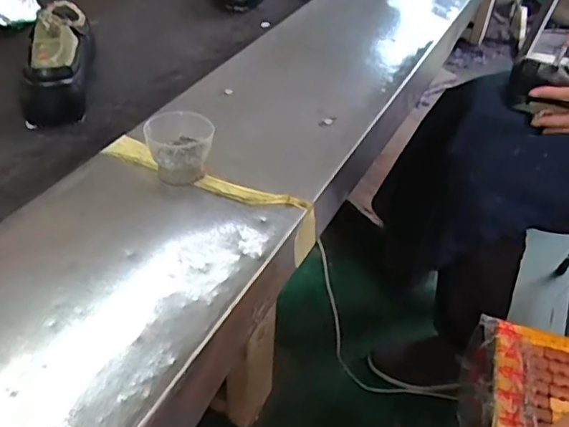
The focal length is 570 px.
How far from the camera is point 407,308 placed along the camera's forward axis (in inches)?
50.42

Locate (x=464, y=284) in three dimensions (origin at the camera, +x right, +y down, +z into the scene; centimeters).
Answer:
(31.5, 12.3, 98.7)

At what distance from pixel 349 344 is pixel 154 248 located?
88.2 centimetres

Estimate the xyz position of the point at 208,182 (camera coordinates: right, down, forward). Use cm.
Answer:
(-7.3, -3.0, 53.8)

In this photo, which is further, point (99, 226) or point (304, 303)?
point (304, 303)

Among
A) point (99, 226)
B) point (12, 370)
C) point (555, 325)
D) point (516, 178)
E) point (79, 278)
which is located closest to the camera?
point (12, 370)

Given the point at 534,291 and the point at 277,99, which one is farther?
the point at 534,291

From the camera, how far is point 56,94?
0.650 meters

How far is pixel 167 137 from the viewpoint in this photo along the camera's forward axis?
0.554 metres

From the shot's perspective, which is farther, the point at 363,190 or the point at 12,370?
the point at 363,190

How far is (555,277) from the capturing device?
125.6cm

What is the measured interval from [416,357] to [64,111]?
842 millimetres

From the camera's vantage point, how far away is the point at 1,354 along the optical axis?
39.2 centimetres

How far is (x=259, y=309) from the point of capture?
0.467m

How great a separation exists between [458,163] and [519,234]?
0.506ft

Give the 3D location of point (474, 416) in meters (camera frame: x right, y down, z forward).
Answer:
(0.241, 0.257, 0.716)

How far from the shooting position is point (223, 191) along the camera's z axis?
1.733ft

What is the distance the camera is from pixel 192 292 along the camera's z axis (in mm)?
438

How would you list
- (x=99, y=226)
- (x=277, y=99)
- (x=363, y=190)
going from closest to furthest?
(x=99, y=226) < (x=277, y=99) < (x=363, y=190)

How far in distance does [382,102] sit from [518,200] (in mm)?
287

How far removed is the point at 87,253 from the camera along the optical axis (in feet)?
1.524

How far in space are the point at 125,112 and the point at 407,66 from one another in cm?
36.6

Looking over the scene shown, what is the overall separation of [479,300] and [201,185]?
26.14 inches
